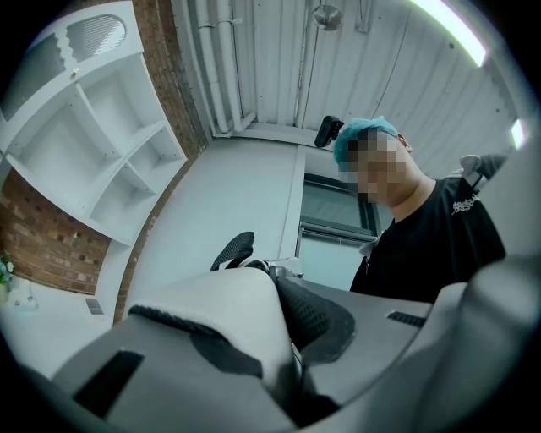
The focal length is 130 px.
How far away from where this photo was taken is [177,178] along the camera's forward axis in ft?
3.38

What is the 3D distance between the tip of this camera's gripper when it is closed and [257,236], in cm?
75.6

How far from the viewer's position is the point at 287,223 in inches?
35.12

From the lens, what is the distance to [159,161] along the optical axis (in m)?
0.72

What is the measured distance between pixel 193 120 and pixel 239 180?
2.729 feet

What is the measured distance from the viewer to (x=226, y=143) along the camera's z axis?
1.37m

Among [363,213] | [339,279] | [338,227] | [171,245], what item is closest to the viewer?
[171,245]

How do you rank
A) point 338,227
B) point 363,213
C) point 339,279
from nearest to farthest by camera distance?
point 339,279 → point 338,227 → point 363,213

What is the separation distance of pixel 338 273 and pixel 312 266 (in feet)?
0.86

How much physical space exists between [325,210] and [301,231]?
0.53 m

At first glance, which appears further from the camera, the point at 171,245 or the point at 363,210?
the point at 363,210

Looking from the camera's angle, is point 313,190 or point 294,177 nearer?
point 294,177

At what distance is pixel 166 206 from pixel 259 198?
2.692 feet

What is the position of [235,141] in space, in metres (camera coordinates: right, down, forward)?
(-0.424, -0.898, 1.387)

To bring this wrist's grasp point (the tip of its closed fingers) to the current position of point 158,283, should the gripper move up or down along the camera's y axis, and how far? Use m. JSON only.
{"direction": "down", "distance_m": 0.425}

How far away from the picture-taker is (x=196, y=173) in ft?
3.68

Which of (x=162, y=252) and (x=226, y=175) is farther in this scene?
(x=226, y=175)

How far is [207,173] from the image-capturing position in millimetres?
1120

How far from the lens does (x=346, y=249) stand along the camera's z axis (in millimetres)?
1130

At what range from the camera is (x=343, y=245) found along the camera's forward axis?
114.8 cm

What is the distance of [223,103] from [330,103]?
111.4 centimetres

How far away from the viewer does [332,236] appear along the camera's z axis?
3.821 ft

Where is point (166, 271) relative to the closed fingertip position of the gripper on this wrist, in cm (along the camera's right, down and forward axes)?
(-73.4, 33.4, 59.9)

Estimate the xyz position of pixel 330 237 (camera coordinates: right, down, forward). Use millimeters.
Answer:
(585, 208, 1163)

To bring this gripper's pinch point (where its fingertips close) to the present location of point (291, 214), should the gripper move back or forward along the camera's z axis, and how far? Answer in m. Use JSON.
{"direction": "forward", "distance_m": 0.818}

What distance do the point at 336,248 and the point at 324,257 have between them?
162mm

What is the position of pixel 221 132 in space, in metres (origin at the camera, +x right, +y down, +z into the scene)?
(-0.515, -0.885, 1.163)
